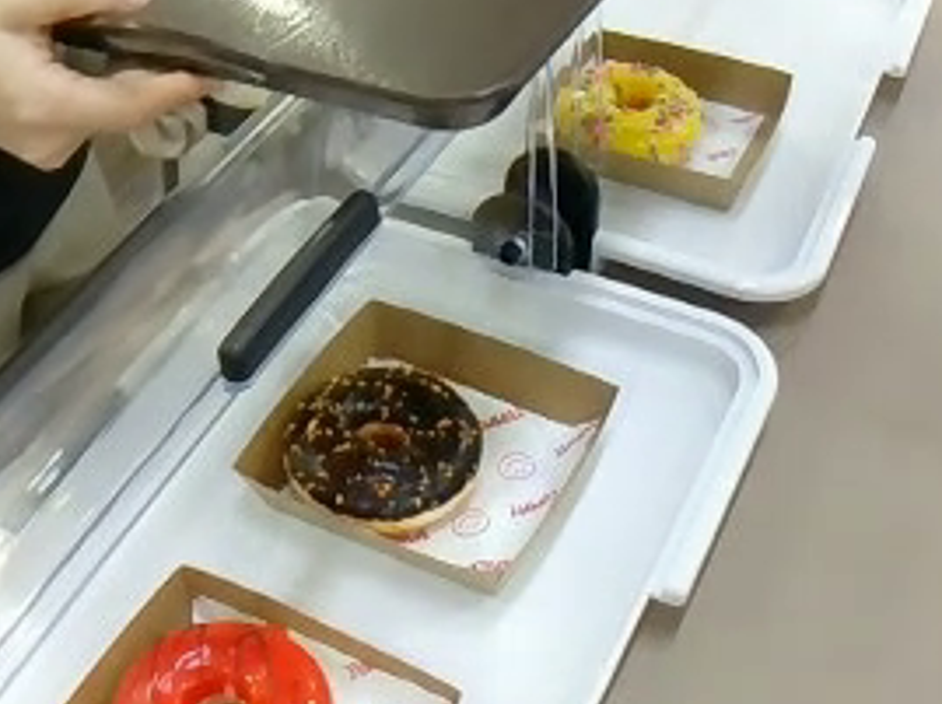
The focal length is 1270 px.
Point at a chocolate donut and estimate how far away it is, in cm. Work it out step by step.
Location: (386, 443)
Edge pixels: (298, 409), (469, 480)
Apparent size = √((469 − 298)² + (480 − 409)²) = 185 px
Actual size ≈ 9.0 cm
Distance = focal length × actual size / apparent size = 1270 × 9.0 / 185 = 61.8 cm
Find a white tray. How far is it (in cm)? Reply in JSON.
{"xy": [821, 12], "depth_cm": 88.9}
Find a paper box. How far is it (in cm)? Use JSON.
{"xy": [541, 408], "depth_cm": 62.9}
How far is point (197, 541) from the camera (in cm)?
57.8
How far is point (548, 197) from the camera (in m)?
0.640
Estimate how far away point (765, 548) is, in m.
0.590
